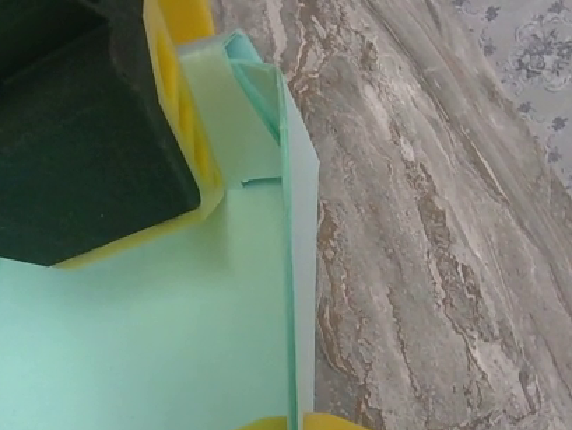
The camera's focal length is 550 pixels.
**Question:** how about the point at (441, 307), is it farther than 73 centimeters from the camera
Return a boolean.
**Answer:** False

